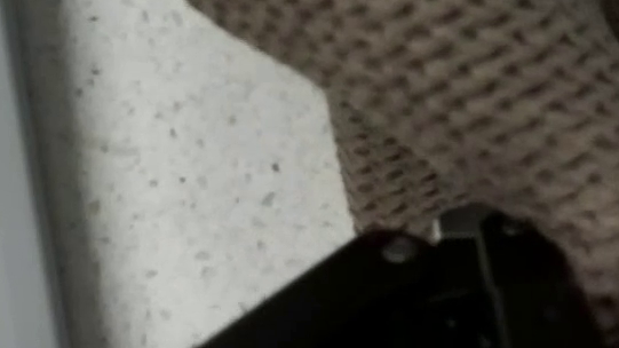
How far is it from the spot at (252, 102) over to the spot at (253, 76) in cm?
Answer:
0.6 centimeters
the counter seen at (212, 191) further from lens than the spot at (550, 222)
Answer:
yes
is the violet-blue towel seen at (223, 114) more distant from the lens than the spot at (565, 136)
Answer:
no violet-blue towel in view
